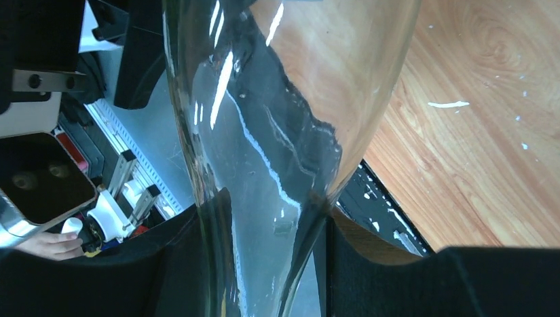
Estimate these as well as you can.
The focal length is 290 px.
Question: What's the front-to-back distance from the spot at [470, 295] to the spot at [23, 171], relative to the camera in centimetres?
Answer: 9.3 cm

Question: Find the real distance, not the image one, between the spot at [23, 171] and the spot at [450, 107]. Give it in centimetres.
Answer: 31.9 cm

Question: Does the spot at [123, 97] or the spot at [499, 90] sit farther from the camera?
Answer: the spot at [499, 90]

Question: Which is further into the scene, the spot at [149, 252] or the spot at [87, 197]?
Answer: the spot at [87, 197]

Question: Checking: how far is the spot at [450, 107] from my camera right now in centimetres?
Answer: 27.9 cm

